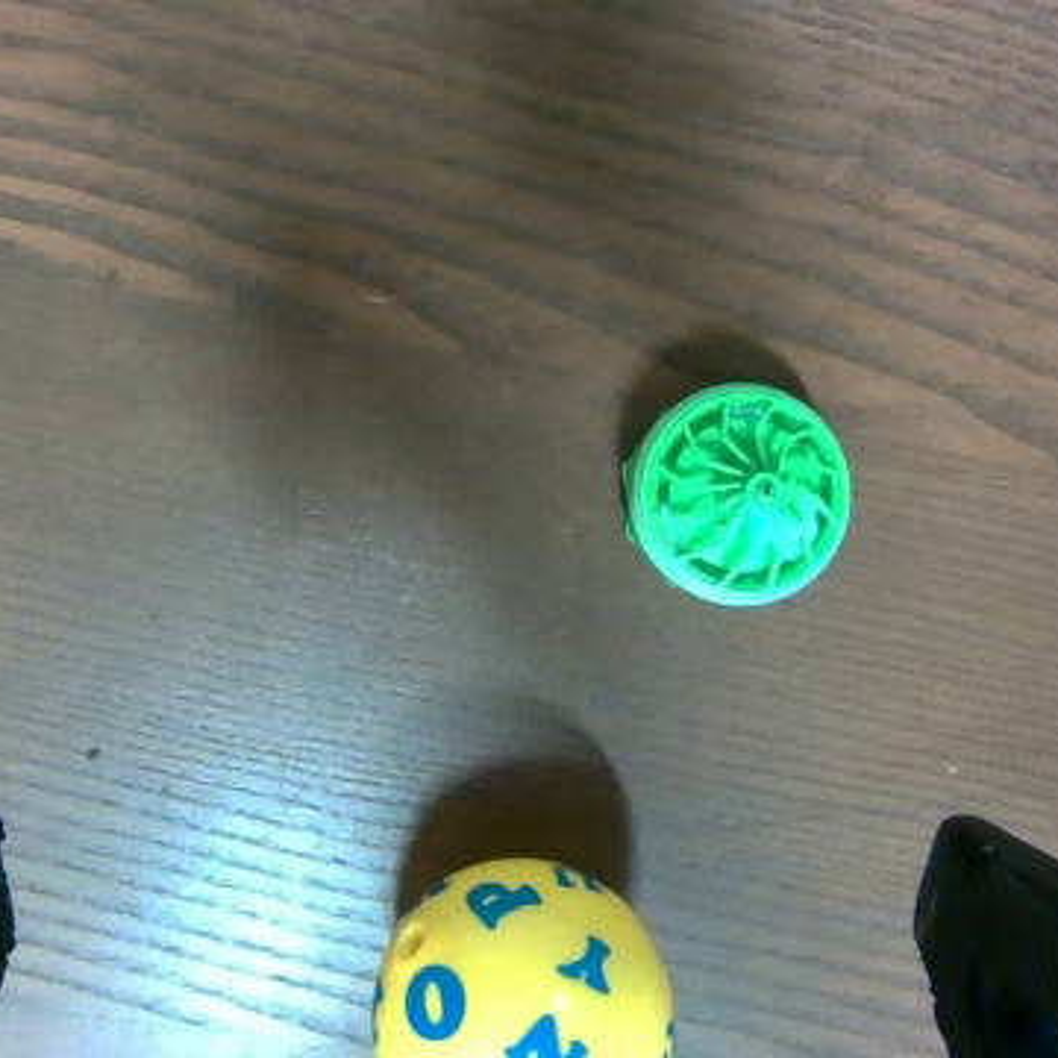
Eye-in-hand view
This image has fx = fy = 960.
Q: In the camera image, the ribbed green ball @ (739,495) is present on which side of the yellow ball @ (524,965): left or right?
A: Right.
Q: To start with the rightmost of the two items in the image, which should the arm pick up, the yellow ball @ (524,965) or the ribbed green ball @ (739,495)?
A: The ribbed green ball.
